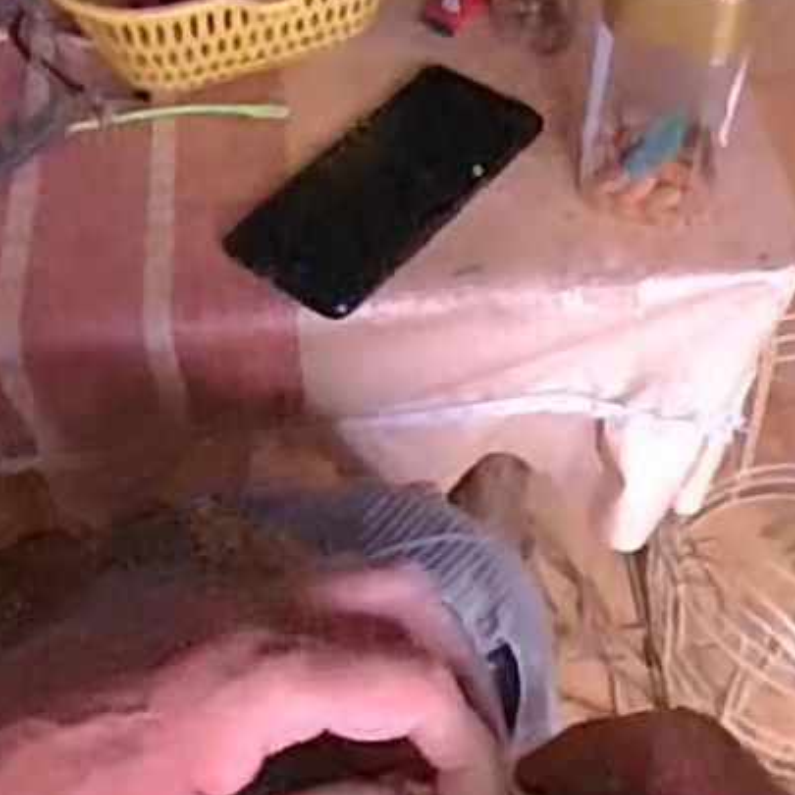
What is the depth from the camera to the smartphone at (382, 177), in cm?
62.3
